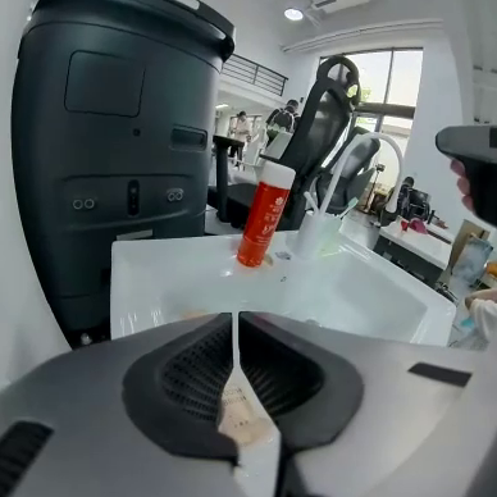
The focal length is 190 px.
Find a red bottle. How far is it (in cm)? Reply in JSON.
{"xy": [267, 219], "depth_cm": 35.0}
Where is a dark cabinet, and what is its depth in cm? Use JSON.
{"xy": [124, 135], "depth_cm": 36.8}
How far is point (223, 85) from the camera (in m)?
4.781
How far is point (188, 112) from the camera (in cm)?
45.2
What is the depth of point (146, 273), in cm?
30.1
